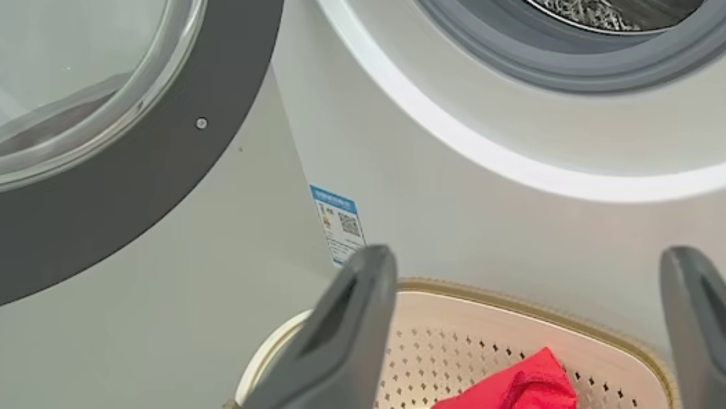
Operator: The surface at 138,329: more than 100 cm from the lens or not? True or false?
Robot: false
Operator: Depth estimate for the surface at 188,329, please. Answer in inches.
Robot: 29.8 in
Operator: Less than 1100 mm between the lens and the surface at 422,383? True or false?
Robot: true
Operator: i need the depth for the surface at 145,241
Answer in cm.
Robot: 89.7 cm
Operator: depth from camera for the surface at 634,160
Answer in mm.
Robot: 434 mm
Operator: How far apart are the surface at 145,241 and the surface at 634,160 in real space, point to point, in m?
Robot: 0.645 m
